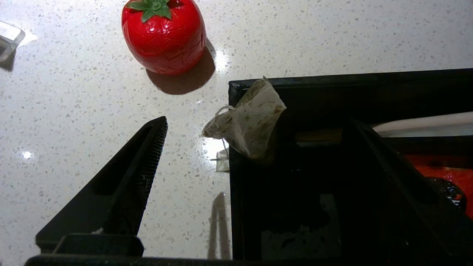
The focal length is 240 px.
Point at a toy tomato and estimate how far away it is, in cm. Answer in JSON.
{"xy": [163, 27], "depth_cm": 19.1}
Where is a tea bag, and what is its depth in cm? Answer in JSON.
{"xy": [244, 125], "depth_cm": 11.1}
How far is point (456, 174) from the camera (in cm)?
14.3
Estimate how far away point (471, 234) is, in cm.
6.2
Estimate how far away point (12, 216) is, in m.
0.218
